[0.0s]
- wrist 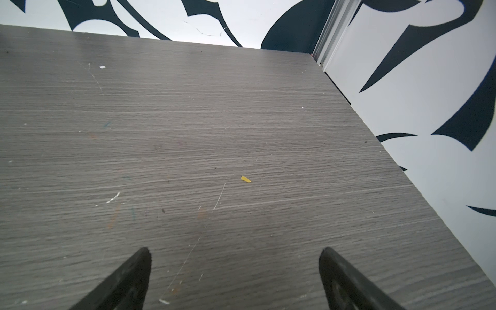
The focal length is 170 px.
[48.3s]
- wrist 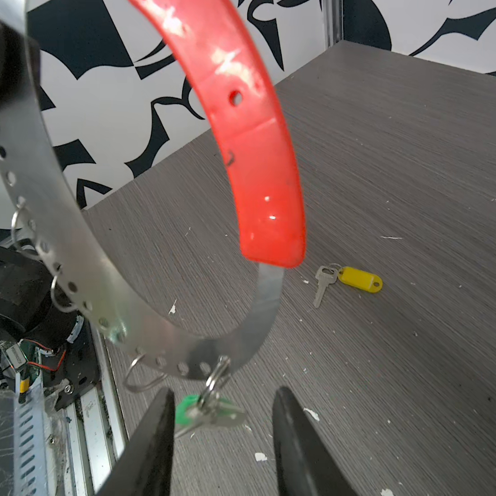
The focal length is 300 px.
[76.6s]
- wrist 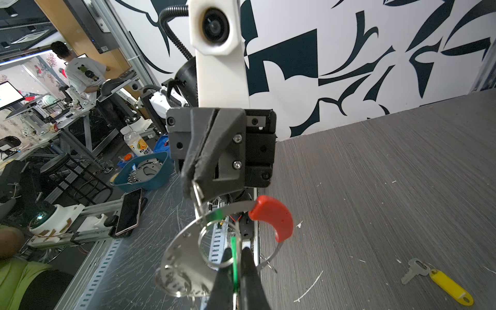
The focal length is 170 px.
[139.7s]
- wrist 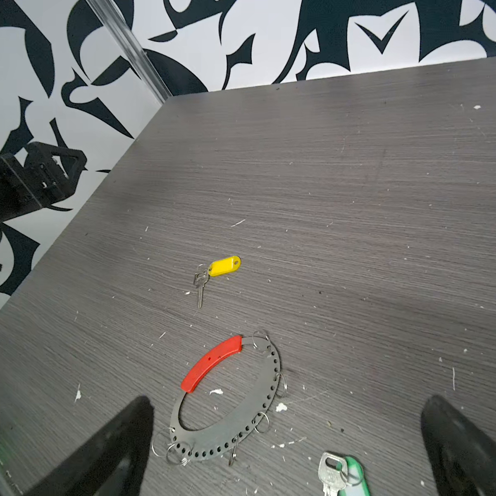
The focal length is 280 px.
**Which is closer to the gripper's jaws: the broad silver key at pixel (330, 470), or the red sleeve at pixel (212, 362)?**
the broad silver key

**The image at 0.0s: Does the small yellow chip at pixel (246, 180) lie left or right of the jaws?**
right

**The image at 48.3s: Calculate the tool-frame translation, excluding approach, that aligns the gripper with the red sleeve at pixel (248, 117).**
0.3 inches to the right, then 3.0 inches up

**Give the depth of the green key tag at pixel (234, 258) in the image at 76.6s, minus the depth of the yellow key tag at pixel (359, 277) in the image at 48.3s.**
-10.6 inches

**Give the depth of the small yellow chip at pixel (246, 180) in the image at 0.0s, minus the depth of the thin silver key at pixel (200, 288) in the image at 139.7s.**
-7.5 inches

